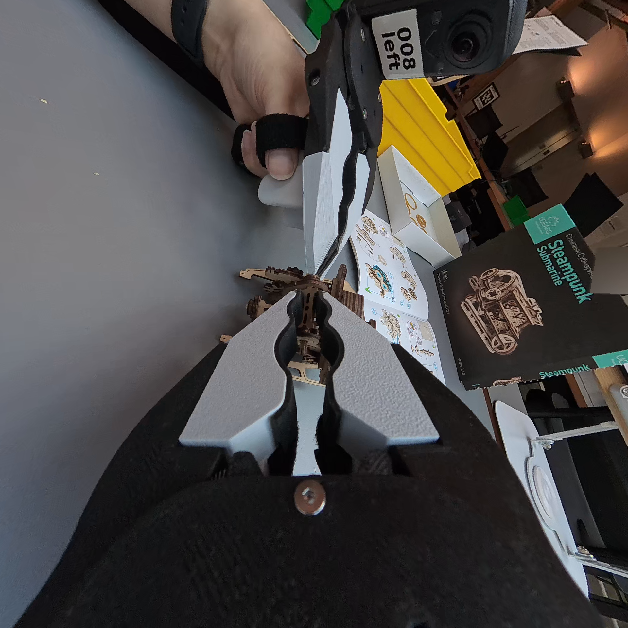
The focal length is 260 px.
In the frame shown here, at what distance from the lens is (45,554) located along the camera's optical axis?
93mm

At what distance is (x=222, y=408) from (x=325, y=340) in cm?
4.8

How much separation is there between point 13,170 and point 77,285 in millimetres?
64

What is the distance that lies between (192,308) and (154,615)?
0.459 feet

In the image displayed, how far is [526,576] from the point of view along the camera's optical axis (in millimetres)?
41

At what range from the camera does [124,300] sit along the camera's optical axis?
5.43 inches

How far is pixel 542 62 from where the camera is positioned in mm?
4403

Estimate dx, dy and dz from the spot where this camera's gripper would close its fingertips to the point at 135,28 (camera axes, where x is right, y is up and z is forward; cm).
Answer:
(-13.7, 20.9, 5.2)

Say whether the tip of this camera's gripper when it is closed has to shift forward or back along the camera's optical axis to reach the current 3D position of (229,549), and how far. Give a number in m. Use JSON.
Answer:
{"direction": "back", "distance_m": 0.109}

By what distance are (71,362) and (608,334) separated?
16.40 inches

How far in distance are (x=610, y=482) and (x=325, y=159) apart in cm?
140.4

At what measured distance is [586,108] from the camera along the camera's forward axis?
4.555 m

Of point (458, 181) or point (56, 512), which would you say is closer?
point (56, 512)

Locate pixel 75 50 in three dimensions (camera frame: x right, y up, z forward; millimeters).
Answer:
(-157, 173, 174)

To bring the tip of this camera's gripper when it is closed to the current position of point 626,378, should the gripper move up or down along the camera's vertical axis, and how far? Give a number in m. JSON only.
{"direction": "down", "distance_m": 0.086}

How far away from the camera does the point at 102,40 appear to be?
0.625 ft

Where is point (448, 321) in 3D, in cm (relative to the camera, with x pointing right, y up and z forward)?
(20.0, -1.1, 39.1)

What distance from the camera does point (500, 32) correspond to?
0.451ft

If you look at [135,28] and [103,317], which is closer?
[103,317]

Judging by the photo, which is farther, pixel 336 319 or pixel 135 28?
pixel 135 28

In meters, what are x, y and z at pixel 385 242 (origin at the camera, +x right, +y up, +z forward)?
(0.098, 0.098, 0.362)

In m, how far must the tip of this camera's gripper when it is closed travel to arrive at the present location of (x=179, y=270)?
0.084

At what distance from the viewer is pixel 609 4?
3.704m

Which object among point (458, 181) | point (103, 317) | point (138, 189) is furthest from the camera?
point (458, 181)

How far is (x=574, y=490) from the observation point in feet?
3.085

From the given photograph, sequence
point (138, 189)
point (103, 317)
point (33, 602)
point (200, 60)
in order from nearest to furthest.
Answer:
point (33, 602) → point (103, 317) → point (138, 189) → point (200, 60)

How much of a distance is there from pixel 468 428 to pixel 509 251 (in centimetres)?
37.9
